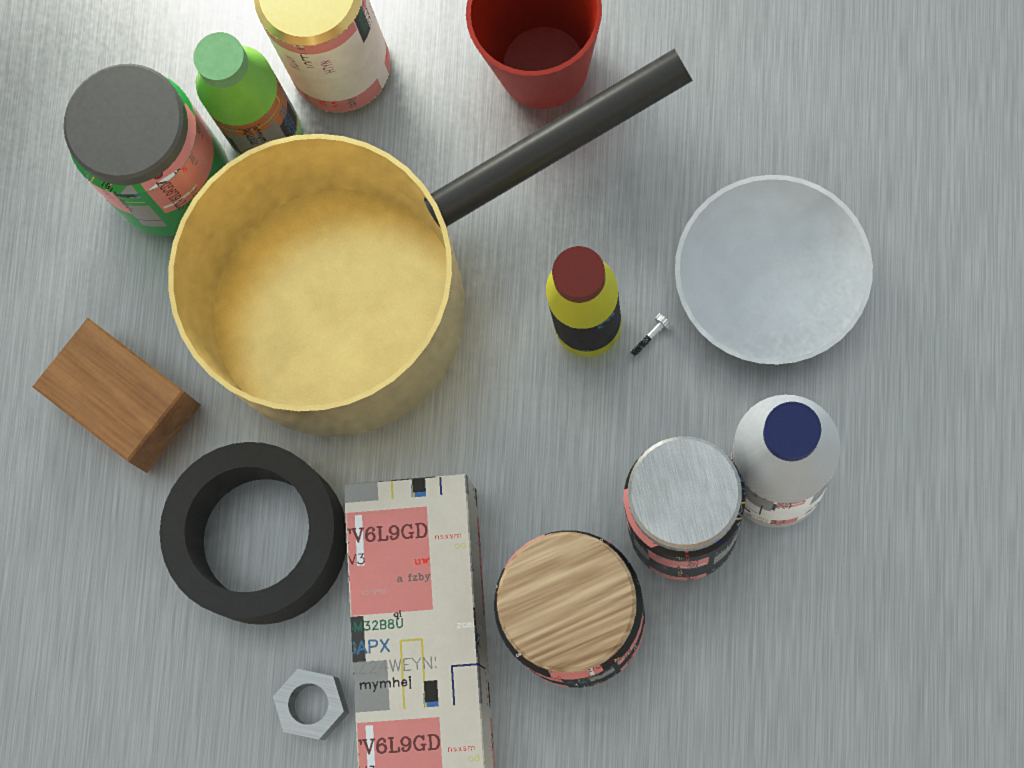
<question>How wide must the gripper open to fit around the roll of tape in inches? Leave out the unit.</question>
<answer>4.5</answer>
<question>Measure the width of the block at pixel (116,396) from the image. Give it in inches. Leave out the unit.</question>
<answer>2.1</answer>
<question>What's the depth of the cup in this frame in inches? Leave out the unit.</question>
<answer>48.3</answer>
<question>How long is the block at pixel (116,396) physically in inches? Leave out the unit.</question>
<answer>3.5</answer>
